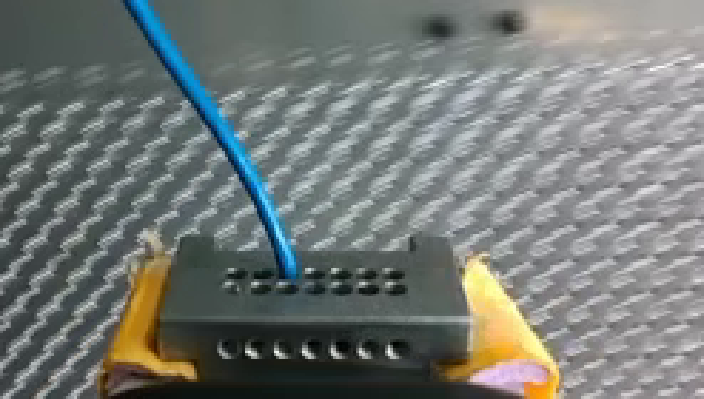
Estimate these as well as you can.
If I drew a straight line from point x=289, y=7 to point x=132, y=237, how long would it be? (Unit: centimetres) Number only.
14.6

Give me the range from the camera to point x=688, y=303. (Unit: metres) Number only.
0.456

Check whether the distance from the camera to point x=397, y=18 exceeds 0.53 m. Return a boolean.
false

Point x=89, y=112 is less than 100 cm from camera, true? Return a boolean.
true

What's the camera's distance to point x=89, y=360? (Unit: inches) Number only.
18.4

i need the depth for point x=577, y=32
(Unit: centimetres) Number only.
39.6

